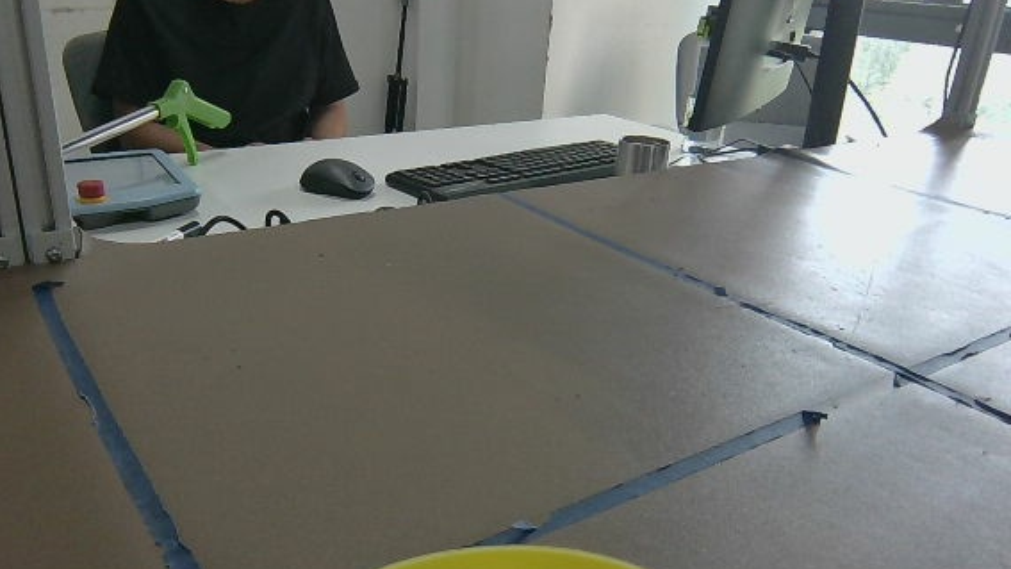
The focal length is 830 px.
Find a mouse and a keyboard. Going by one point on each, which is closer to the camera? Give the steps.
Mouse: at (339, 179), depth ~ 109.3 cm
Keyboard: at (580, 161), depth ~ 126.6 cm
Depths: 109.3 < 126.6
Closer to the camera: mouse
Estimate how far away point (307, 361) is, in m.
0.457
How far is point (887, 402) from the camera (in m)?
0.439
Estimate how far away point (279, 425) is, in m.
0.396
